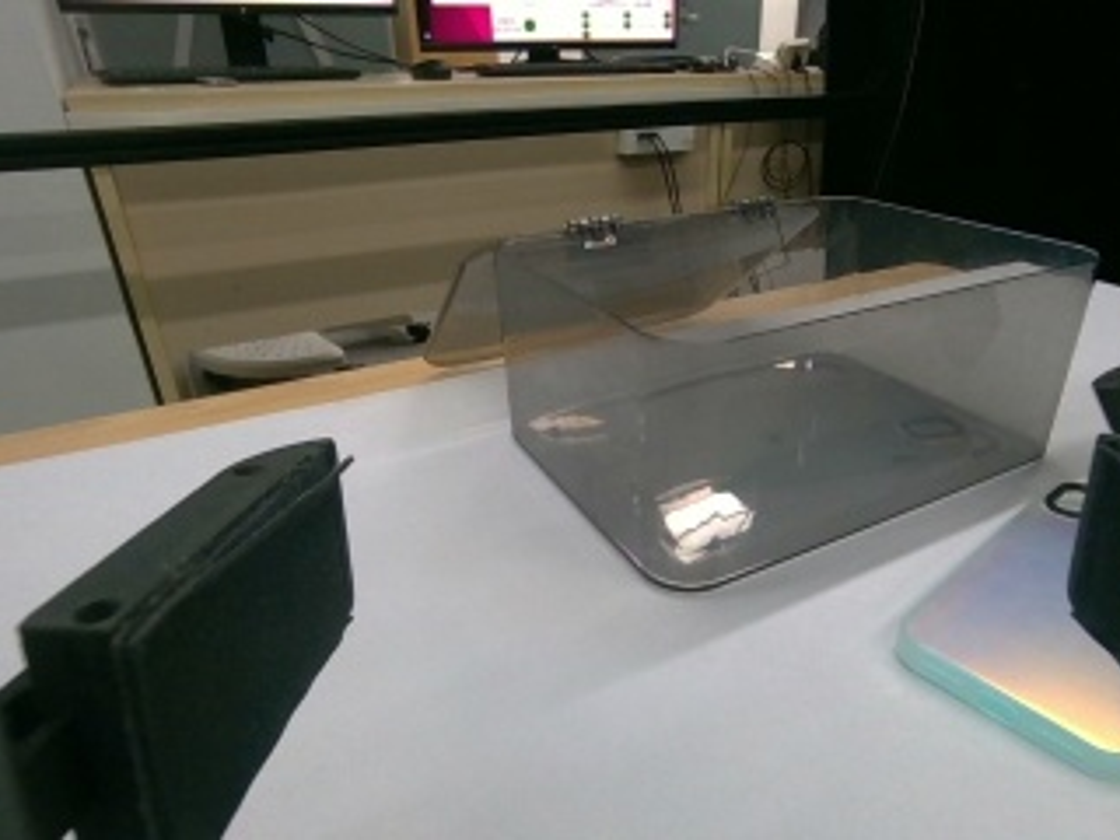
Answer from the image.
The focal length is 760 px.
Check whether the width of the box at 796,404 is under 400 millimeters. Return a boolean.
true
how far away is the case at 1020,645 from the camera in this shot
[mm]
Depth: 242 millimeters.
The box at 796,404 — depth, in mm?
Roughly 259 millimeters.
